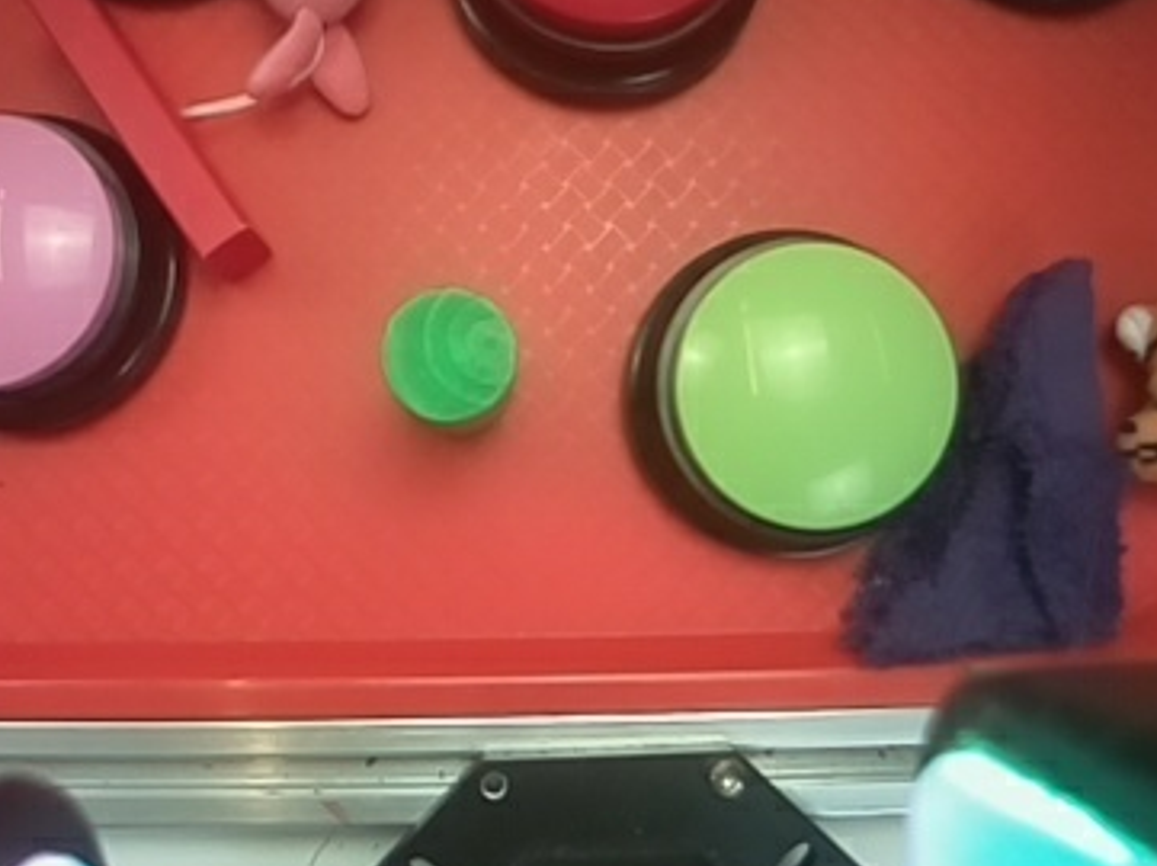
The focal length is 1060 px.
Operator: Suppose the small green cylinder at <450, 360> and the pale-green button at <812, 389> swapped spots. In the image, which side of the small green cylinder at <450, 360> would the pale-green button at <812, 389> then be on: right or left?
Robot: Left
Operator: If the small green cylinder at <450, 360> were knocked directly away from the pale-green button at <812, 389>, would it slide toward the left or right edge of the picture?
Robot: Left
